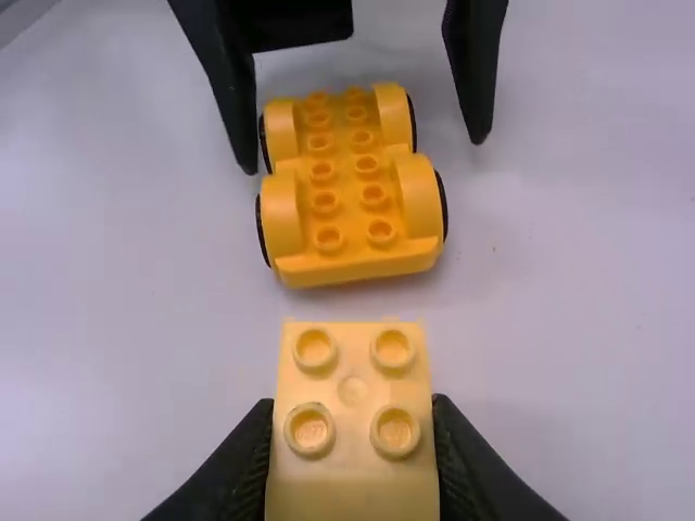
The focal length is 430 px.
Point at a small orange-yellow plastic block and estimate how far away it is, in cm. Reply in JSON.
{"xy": [353, 433], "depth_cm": 8.2}
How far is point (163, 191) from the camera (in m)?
0.191
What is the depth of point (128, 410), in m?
0.128
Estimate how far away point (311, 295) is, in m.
0.147
